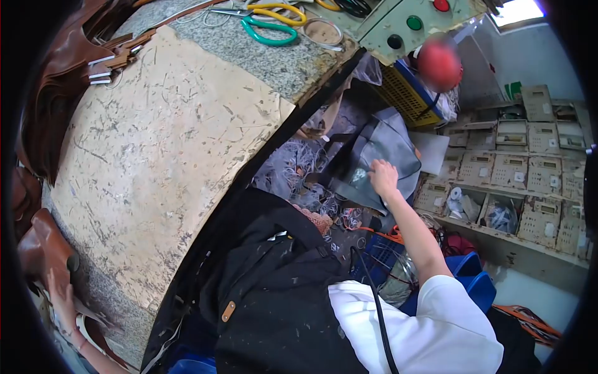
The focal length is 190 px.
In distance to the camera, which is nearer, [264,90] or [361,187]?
[264,90]

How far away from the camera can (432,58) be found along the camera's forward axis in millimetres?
636

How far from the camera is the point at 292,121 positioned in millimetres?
334

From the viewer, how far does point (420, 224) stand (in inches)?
13.72

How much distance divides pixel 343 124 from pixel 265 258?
927 mm

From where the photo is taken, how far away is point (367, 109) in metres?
1.093

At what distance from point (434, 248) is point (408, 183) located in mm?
326

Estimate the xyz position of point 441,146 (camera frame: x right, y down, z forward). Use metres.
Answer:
(0.815, -0.260, 0.902)

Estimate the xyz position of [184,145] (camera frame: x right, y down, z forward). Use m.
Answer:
(-0.171, -0.065, 0.233)

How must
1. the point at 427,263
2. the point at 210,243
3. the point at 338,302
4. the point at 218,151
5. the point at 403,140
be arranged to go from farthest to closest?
1. the point at 403,140
2. the point at 210,243
3. the point at 427,263
4. the point at 218,151
5. the point at 338,302

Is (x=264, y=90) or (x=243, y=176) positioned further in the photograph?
(x=243, y=176)

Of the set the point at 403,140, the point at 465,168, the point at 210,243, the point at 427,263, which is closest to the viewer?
the point at 427,263

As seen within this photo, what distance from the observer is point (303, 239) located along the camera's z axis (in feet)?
1.184

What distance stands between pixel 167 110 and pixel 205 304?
1.260 ft

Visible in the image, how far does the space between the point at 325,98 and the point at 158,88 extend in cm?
31.7

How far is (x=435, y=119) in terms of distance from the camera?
87.2 centimetres

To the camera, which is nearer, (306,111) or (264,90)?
(264,90)

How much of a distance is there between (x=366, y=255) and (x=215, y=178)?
1.015 meters

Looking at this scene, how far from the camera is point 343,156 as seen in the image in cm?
61.8

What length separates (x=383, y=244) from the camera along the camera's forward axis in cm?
101.0

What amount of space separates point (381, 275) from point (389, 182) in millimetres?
628

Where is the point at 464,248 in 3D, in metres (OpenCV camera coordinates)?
(0.759, 0.273, 0.634)

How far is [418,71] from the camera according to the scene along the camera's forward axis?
708 millimetres
